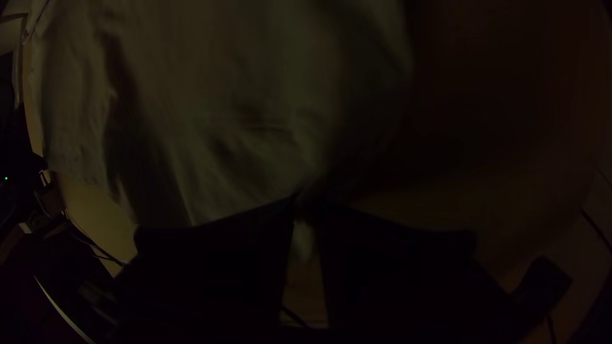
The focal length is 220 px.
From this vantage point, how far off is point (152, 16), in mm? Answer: It's roughly 90 millimetres from the lens.
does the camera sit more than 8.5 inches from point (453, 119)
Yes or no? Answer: No
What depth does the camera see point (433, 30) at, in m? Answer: Its depth is about 0.076 metres.
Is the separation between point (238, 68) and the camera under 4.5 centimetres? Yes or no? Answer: No
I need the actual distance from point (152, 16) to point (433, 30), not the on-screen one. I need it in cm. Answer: I'd say 15.1 centimetres.
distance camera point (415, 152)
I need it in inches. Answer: The depth is 3.9 inches.
